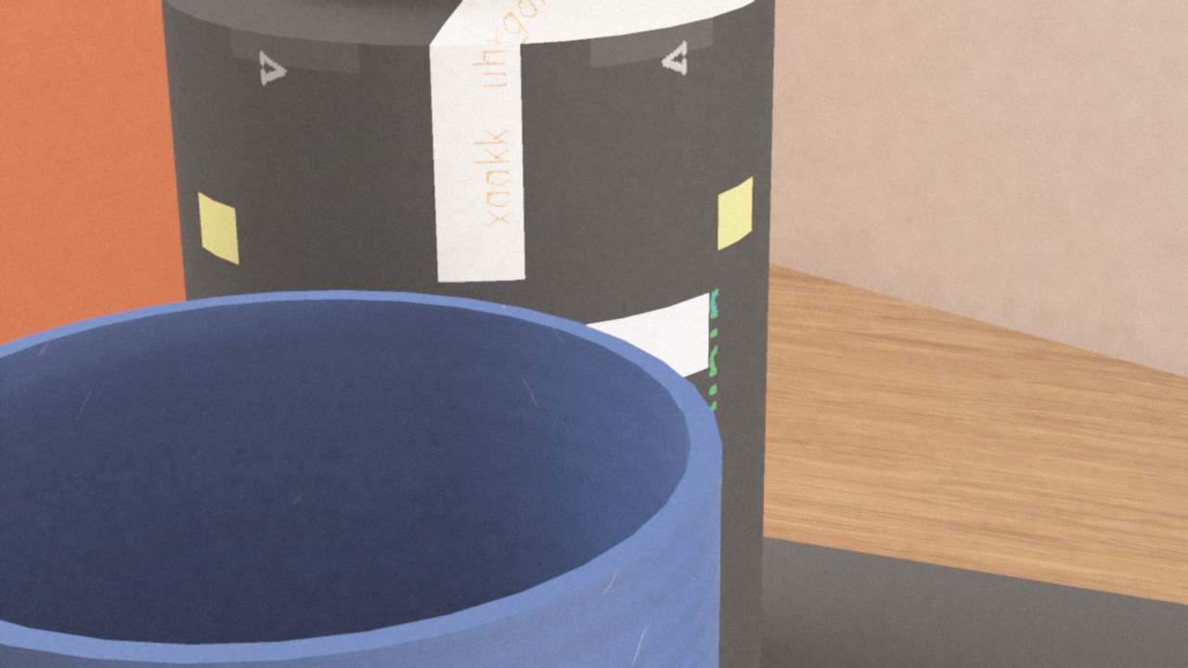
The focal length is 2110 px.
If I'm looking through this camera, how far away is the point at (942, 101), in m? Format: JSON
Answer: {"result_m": 4.249}
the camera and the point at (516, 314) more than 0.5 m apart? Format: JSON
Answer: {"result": false}
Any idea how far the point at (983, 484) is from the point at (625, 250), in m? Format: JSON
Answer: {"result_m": 3.390}
